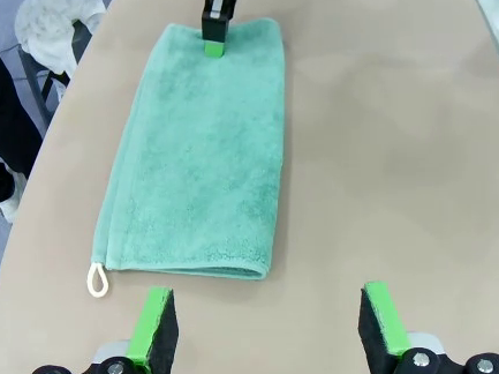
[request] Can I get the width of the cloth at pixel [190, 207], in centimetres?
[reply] 17.9 cm
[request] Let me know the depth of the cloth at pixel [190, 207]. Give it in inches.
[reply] 16.1 in
